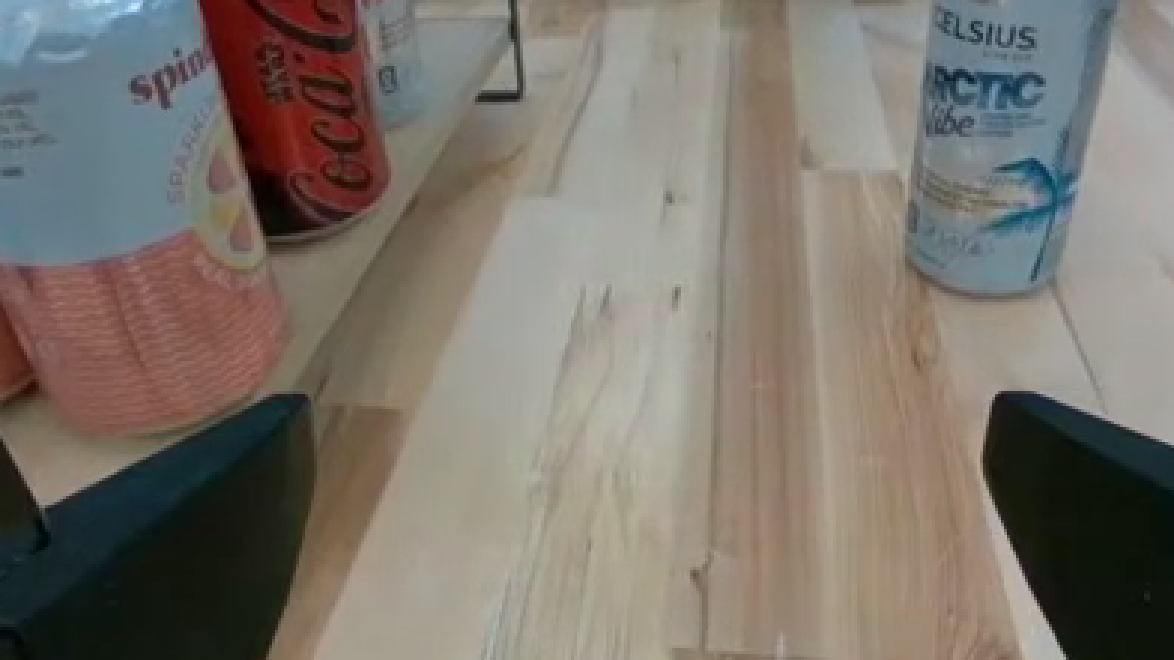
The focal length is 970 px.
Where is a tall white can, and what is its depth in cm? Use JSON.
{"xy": [1020, 52], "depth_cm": 31.4}
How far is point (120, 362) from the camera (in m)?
0.250
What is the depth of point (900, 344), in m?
0.353
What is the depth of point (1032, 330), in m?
0.354
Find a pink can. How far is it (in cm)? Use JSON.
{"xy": [88, 171], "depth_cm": 22.0}
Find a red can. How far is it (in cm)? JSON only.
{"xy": [285, 37], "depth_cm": 30.5}
